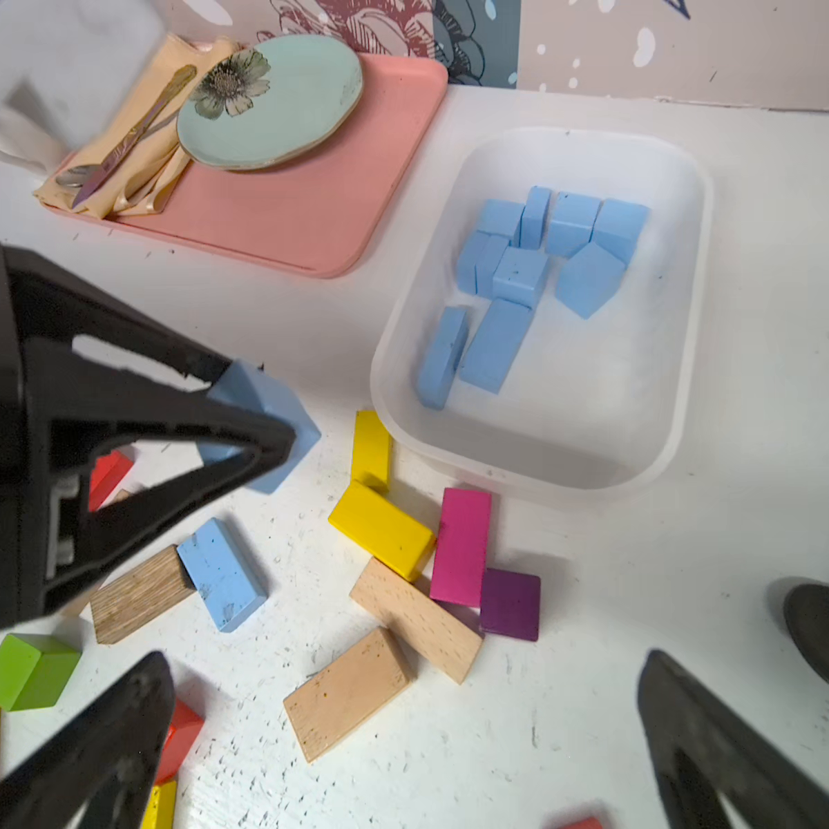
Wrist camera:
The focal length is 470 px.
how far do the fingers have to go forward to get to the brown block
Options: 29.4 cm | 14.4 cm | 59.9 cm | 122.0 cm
14.4 cm
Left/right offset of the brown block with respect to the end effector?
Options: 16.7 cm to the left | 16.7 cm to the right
16.7 cm to the left
